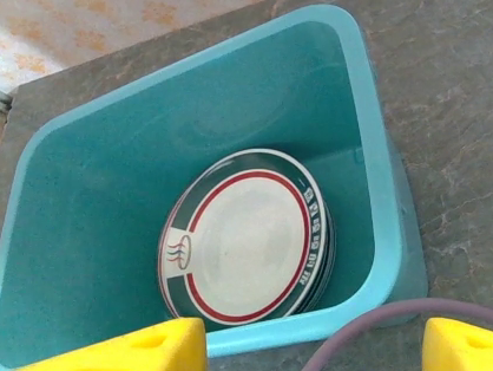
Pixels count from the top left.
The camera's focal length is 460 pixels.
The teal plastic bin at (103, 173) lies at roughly 46.5 centimetres from the camera.
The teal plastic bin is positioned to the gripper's left.
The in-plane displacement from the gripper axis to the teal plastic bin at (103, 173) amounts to 21.4 centimetres left and 13.7 centimetres down.
